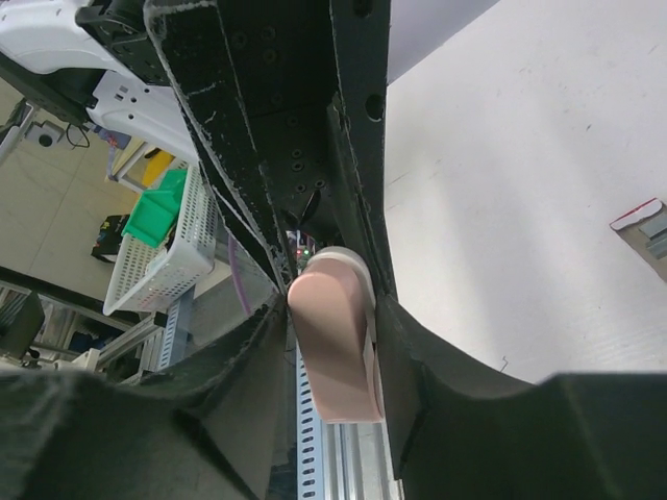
Does point (32,296) lie farther from the camera than point (92,175)? Write 1 for yes and 0 for no.
0
does point (532,165) exceed 29 inches in distance from the camera
Write 1 for yes and 0 for no.
0
Point (649,482) — depth? Answer in a sentence.
Relative to the camera, point (649,482) sits at a depth of 1.1 inches.
